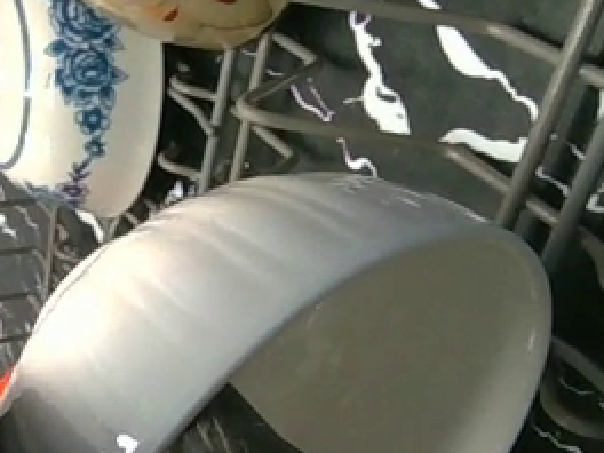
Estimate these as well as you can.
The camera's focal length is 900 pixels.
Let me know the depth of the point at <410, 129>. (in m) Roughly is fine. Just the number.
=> 0.23
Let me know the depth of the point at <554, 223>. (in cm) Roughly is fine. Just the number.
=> 19
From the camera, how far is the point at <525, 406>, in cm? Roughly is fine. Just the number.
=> 19
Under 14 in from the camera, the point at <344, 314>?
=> Yes
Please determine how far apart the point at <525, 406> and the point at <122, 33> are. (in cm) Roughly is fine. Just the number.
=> 18
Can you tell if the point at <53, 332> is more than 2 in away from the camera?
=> Yes
